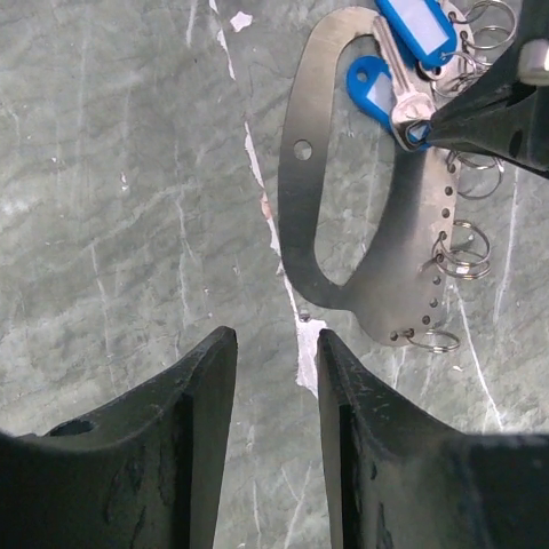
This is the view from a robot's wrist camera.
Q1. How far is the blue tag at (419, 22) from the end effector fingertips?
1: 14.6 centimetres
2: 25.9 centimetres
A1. 1

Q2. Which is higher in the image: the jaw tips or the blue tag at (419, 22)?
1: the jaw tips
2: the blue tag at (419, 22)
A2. 2

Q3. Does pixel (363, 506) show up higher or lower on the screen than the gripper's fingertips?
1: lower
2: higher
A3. 1

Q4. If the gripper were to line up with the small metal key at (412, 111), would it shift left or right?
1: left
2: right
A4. 2

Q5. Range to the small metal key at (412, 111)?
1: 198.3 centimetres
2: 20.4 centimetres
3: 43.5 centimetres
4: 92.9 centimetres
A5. 2

